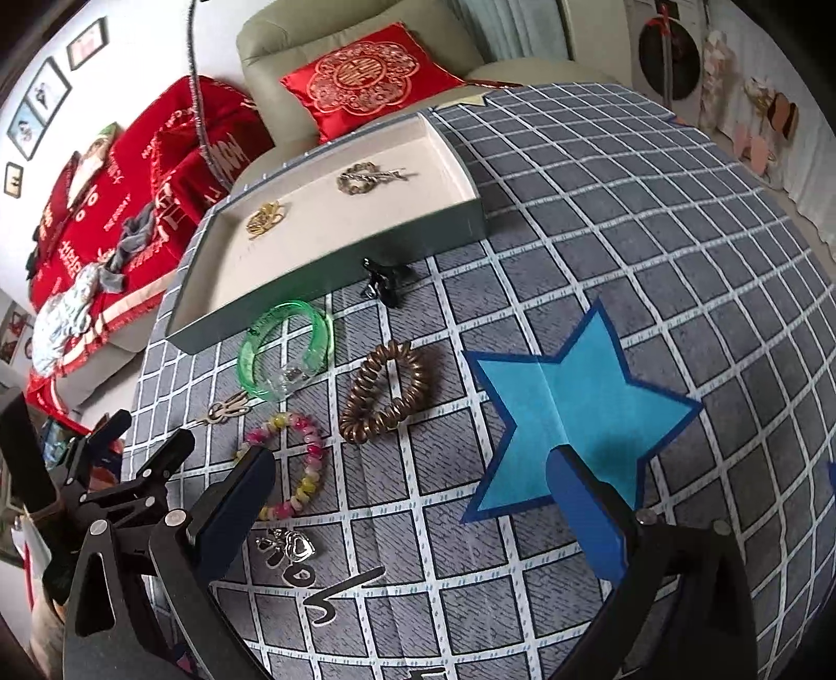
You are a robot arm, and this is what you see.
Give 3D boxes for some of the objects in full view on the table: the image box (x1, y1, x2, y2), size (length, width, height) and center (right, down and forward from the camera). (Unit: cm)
brown spiral hair tie: [339, 340, 429, 444], [5.8, 3.7, 1.9], [-1.8, 2.9, 16.4] cm

